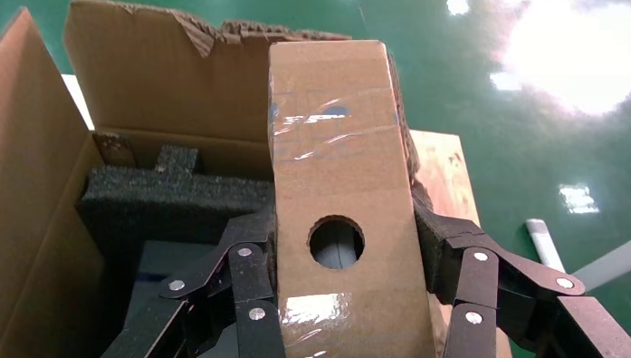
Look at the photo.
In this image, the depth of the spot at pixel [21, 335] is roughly 0.310 m.
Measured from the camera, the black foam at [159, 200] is 0.394 m away.
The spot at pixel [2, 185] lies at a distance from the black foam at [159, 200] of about 0.132 m.
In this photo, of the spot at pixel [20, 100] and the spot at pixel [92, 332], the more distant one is the spot at pixel [92, 332].
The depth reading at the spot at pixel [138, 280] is 0.427 m.
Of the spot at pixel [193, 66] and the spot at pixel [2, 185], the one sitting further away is the spot at pixel [193, 66].
